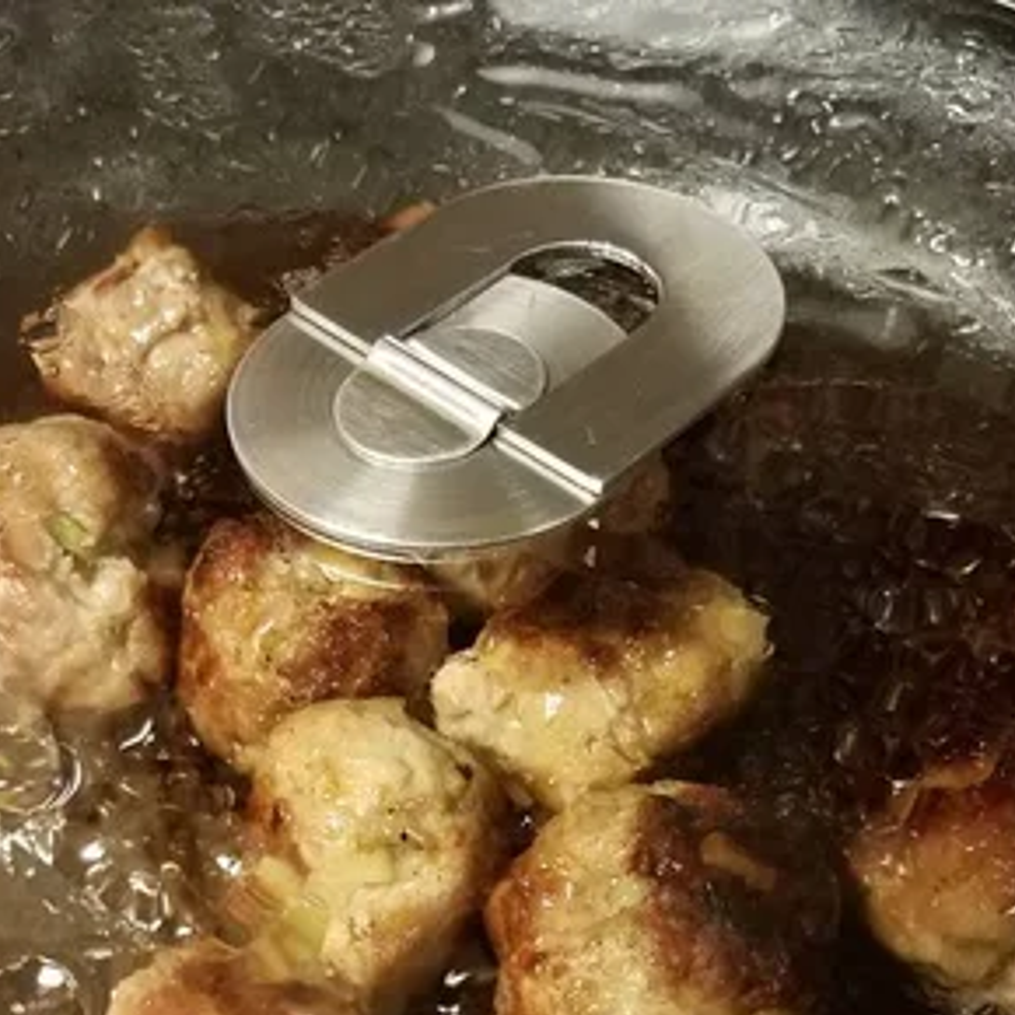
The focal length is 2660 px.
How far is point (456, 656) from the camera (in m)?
0.350
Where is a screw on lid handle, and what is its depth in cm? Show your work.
Position in the image: (498, 369)
Opposite edges: (246, 467), (764, 264)
Size in pixels = √((764 - 246)² + (467 - 264)²) = 556 px
Actual size ≈ 7.2 cm
Distance = focal length · actual size / size in pixels = 2660 · 7.2 / 556 = 34.4 cm
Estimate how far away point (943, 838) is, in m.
0.330
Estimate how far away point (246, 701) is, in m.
0.352
